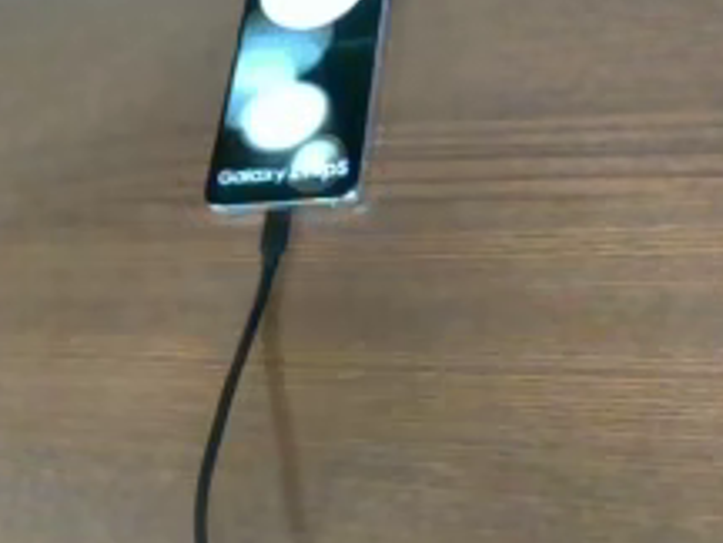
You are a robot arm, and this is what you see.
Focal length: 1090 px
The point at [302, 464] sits 40.1 cm from the camera.
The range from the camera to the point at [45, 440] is 44.3 cm.
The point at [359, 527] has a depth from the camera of 38.3 cm.
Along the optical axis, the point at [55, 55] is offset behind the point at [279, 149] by 8.5 cm.
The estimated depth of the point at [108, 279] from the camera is 46.9 cm.
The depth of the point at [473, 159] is 43.3 cm.
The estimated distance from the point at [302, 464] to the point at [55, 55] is 27.2 cm.
